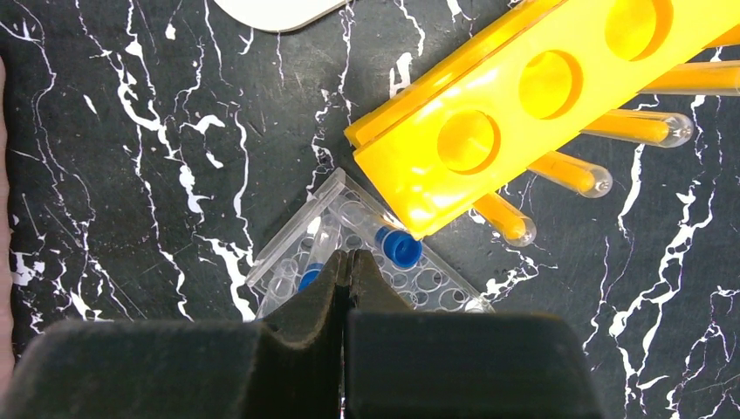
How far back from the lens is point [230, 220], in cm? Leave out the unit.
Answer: 22.5
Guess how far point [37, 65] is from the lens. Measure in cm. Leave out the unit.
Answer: 19.4
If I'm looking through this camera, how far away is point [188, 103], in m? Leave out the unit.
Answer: 0.204
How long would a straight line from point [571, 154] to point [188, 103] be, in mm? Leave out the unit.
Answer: 220
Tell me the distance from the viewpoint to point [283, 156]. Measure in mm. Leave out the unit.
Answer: 215
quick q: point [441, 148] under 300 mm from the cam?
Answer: Yep.
